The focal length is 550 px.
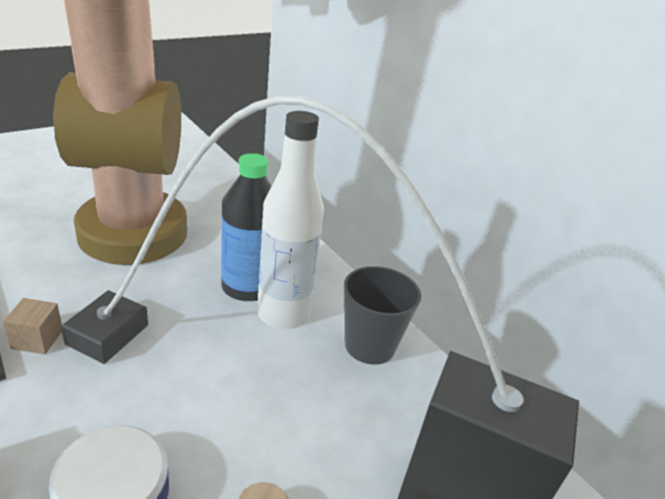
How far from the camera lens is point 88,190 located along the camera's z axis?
0.79m

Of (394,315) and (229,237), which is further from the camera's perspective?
(229,237)

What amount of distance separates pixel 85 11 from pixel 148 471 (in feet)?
1.37

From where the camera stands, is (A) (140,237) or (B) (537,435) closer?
(B) (537,435)

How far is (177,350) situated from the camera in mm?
552

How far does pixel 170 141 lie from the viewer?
2.046 ft

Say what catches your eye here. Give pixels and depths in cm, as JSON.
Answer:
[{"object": "bottle", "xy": [291, 229], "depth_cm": 52.6}, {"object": "cube", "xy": [33, 326], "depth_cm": 50.3}]

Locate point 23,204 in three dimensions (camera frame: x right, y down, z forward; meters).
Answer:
(-0.430, -0.063, 0.735)

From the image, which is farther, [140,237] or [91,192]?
[91,192]

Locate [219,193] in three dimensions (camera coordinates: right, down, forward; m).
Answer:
(-0.172, -0.085, 0.824)

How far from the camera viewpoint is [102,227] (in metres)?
0.65

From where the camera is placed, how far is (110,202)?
2.082ft

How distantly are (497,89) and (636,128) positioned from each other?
180mm

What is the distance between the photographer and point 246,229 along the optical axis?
0.57 m

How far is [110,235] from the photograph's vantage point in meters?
0.64

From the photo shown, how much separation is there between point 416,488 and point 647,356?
36.9cm

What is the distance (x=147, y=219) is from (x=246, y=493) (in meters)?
0.37

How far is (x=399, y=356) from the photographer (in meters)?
0.59
